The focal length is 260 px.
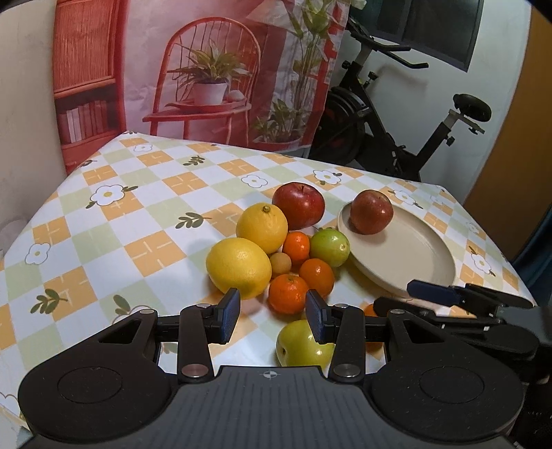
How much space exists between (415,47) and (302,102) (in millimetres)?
919

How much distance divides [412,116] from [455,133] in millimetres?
285

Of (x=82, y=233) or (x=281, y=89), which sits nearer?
(x=82, y=233)

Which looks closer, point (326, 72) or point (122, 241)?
point (122, 241)

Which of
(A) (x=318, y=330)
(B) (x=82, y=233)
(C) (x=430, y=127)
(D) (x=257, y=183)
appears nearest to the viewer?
(A) (x=318, y=330)

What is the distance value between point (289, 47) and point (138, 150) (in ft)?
2.73

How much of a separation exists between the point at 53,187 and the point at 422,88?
6.078 ft

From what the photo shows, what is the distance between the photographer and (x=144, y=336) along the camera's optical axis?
7.4cm

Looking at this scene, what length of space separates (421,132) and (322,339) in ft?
5.15

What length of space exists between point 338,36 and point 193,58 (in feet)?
2.63

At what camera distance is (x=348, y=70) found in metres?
1.16

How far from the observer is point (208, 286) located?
9.84 inches

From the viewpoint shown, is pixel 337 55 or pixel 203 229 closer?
pixel 203 229

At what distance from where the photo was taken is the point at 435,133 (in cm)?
98.4

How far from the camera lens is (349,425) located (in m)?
0.04

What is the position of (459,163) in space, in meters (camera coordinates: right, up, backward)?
(1.086, 0.403, -1.158)

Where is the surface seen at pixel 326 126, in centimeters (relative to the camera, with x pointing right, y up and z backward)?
(32.6, 62.5, -139.4)

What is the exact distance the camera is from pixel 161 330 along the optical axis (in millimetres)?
92

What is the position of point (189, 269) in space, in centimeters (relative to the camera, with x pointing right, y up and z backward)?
(-8.6, -3.7, -26.1)

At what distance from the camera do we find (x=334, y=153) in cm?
144.7

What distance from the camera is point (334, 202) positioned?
0.42 m

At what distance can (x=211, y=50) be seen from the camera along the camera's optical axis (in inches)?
27.00

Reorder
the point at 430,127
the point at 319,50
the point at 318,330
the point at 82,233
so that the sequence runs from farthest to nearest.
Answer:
the point at 430,127
the point at 319,50
the point at 82,233
the point at 318,330
